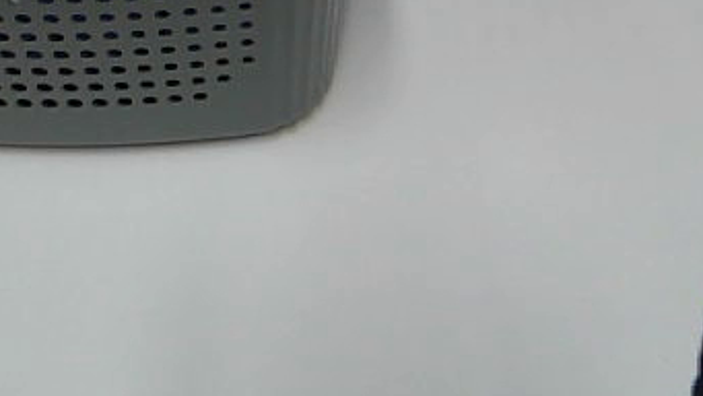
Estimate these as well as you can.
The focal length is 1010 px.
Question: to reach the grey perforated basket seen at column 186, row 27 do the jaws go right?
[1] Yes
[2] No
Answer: 2

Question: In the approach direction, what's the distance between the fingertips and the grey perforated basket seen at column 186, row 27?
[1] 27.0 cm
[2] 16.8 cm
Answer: 1

